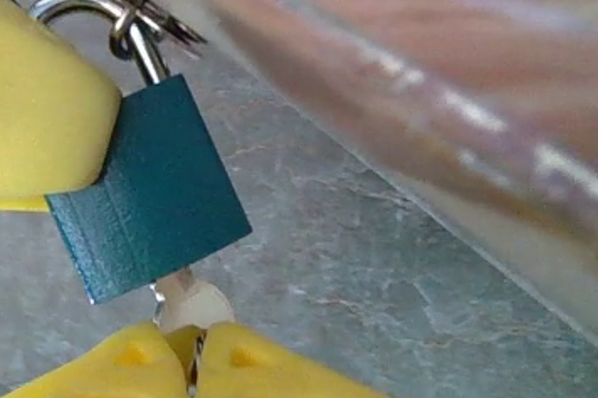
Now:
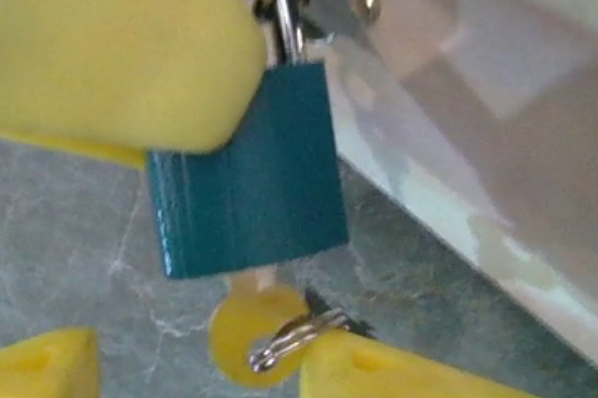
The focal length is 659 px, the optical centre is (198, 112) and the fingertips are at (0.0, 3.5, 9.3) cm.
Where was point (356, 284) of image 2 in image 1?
[427, 328]
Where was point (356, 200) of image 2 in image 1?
[414, 230]
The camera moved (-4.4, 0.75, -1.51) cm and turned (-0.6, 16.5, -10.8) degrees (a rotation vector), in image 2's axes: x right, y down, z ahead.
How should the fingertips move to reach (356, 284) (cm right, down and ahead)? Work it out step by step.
Same point in image 1: (427, 328)
Lens distortion: small
Without the rotation = (427, 328) rotated by (0.6, -16.5, 10.8) degrees = (188, 330)
Disparity in x = 188 - 356 = -168 px
Pixels from centre = 188 - 198 = -10 px
Depth = (focal length · move right - pixels from centre · move ahead) / disparity = (659 · (-4.4) - (-10) · (-1.51)) / (-168) = (-2899.6 - 15.1) / (-168) = -2914.7 / (-168) = 17.3 cm
Right of the camera = (x - centre x) · depth / focal length = (356 - 198) · 17.3 / 659 = 4.1 cm
Down from the camera = (y - centre y) · depth / focal length = (284 - 112) · 17.3 / 659 = 4.5 cm
Offset = (right, down, depth) - fingertips = (4.1, 4.5, 17.3) - (0.0, 3.5, 9.3) = (4.1, 1.0, 8.0) cm
Is that point where the fingertips would close? no
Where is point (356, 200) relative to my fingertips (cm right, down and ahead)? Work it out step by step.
Same point in image 1: (414, 230)
Lens distortion: small
Without the rotation = (414, 230) rotated by (0.6, -16.5, 10.8) degrees = (194, 237)
Disparity in x = 194 - 356 = -162 px
Pixels from centre = 194 - 198 = -4 px
Depth = (focal length · move right - pixels from centre · move ahead) / disparity = (659 · (-4.4) - (-4) · (-1.51)) / (-162) = (-2899.6 - 6.04) / (-162) = -2905.64 / (-162) = 17.9 cm
Right of the camera = (x - centre x) · depth / focal length = (356 - 198) · 17.9 / 659 = 4.3 cm
Down from the camera = (y - centre y) · depth / focal length = (200 - 112) · 17.9 / 659 = 2.4 cm
Offset = (right, down, depth) - fingertips = (4.3, 2.4, 17.9) - (0.0, 3.5, 9.3) = (4.3, -1.1, 8.6) cm
Is that point where the fingertips would close? no
